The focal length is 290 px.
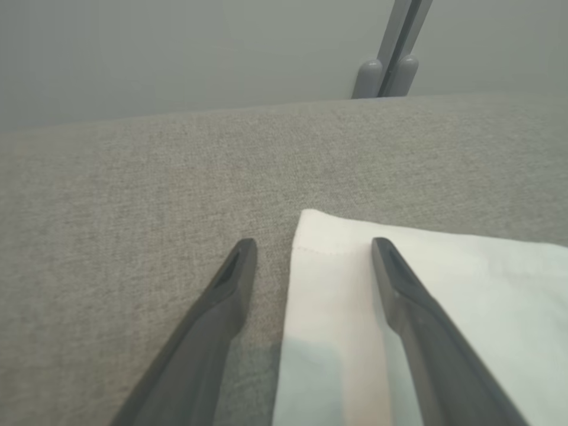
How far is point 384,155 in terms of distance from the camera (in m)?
0.160

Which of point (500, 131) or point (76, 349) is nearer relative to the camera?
point (76, 349)

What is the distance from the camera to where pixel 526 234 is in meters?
0.128

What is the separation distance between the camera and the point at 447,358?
0.190 feet

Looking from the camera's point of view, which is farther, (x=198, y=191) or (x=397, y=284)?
(x=198, y=191)

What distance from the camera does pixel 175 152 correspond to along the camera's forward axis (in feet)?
0.495

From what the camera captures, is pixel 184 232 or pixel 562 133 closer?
pixel 184 232

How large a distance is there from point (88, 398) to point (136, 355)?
0.015 metres

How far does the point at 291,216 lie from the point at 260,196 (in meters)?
0.018

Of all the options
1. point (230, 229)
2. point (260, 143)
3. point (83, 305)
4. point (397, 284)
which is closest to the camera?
point (397, 284)

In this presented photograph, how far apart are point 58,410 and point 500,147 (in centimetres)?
24.8

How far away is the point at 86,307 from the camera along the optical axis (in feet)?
0.325

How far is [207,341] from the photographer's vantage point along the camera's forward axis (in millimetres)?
69

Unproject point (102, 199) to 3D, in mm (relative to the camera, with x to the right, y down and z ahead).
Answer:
(-75, -6, 129)

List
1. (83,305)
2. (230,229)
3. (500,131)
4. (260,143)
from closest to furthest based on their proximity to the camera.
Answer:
(83,305) → (230,229) → (260,143) → (500,131)

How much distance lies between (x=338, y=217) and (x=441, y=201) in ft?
0.188

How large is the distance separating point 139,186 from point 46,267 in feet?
0.150

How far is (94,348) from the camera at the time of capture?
91 millimetres

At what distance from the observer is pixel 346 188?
0.140 m

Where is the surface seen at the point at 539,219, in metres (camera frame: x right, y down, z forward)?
(0.136, 0.003, 0.135)

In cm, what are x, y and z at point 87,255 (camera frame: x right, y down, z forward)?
(-7.1, 1.6, 11.1)

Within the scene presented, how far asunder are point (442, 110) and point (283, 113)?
118 mm

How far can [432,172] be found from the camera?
0.153 metres
